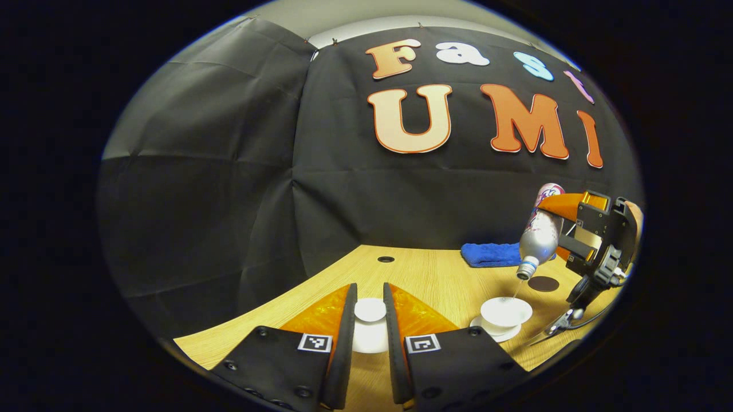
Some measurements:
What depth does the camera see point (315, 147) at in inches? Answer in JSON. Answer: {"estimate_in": 27.5}
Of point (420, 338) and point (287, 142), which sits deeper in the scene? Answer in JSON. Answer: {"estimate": "point (287, 142)"}
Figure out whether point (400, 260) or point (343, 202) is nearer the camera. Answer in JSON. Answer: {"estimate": "point (400, 260)"}
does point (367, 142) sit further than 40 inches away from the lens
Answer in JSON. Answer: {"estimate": false}
